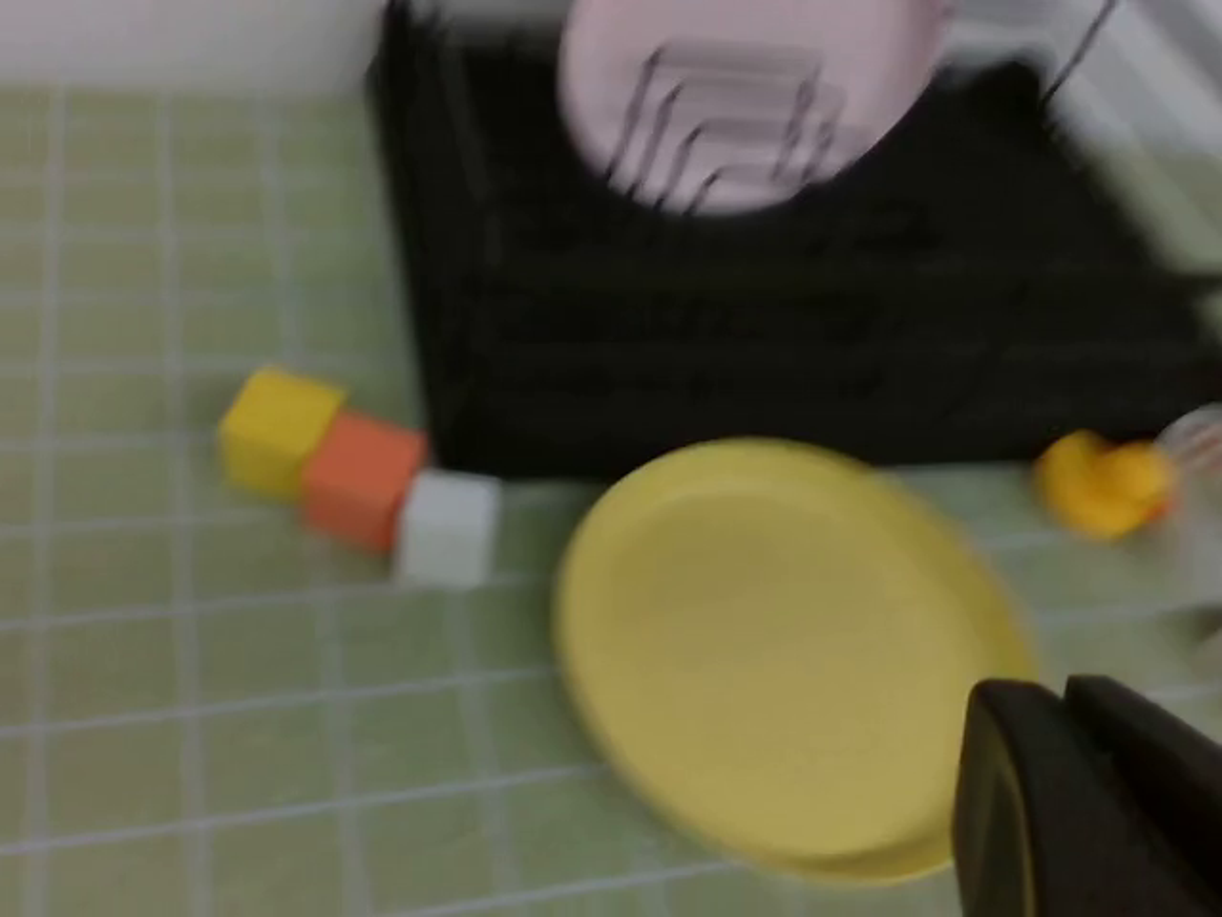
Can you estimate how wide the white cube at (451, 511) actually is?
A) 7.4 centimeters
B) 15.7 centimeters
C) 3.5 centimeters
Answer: C
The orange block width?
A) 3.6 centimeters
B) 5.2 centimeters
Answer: A
